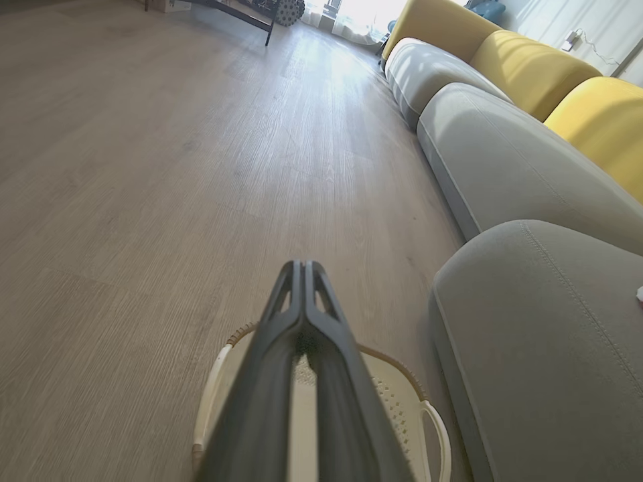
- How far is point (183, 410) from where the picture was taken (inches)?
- 19in, roughly.
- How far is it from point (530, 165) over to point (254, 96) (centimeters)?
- My estimate is 107cm.
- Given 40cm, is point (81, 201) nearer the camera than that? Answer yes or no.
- No
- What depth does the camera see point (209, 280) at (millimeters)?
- I'd estimate 649mm.
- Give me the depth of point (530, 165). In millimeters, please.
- I'd say 946mm.
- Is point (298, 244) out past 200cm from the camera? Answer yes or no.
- No
